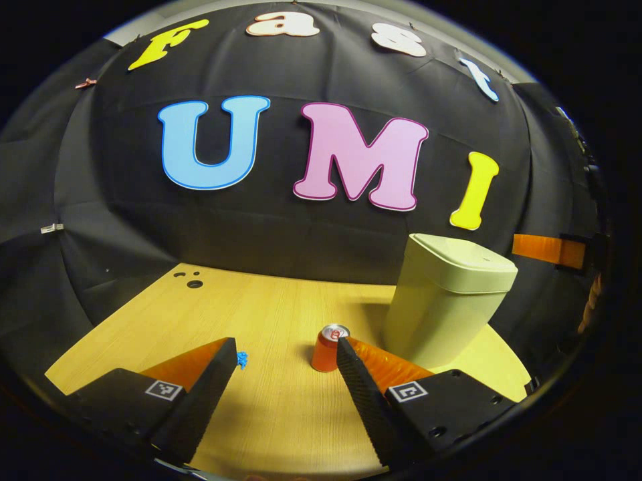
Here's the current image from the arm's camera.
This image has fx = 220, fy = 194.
3D distance between the can at (328, 348) and the bin at (449, 304): 226 mm
3D distance between pixel (419, 156) and pixel (293, 290): 614 mm
3D distance between pixel (380, 186) and pixel (329, 252): 279 mm
3D distance between pixel (154, 176) and pixel (190, 204): 174 mm
